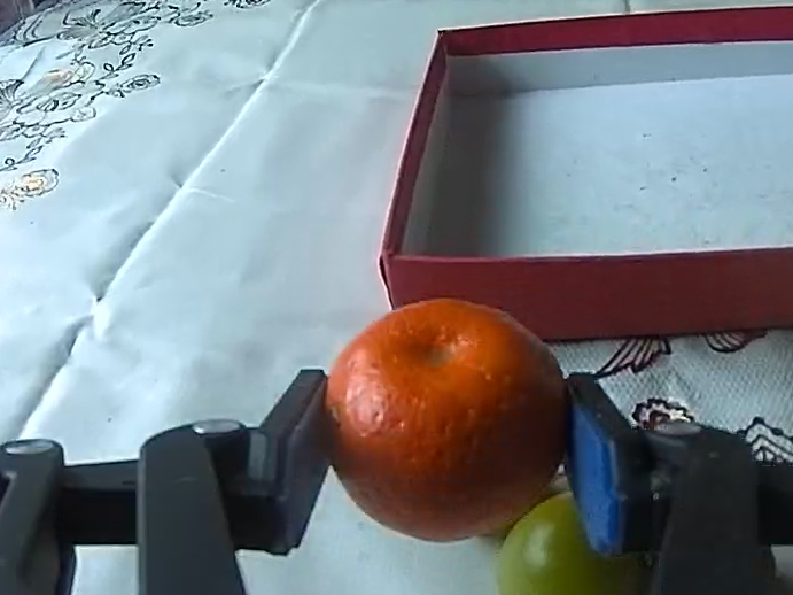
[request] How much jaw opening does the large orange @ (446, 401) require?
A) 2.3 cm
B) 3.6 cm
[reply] B
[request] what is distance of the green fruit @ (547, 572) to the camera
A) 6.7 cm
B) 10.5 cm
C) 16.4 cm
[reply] C
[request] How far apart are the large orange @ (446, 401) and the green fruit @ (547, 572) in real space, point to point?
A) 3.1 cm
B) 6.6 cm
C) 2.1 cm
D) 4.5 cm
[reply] B
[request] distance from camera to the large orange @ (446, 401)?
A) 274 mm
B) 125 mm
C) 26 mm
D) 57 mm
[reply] B
